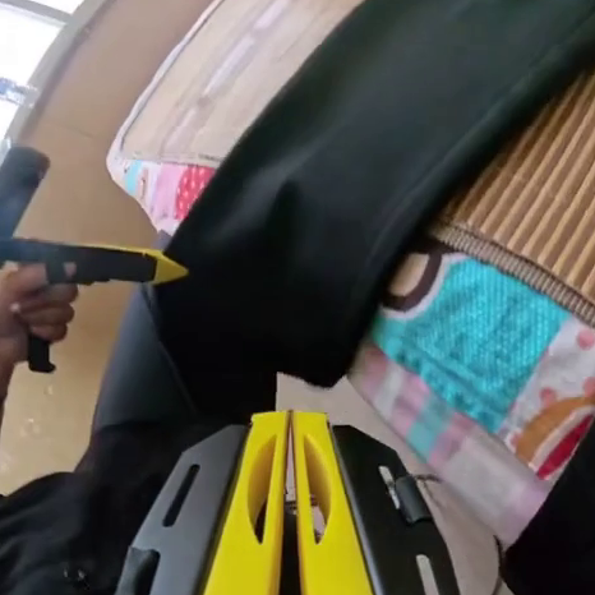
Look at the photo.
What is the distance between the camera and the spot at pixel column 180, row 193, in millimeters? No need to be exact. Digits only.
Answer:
531
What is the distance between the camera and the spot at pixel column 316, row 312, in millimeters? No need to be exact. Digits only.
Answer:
275
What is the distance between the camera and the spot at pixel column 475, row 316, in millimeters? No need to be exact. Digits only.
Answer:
192
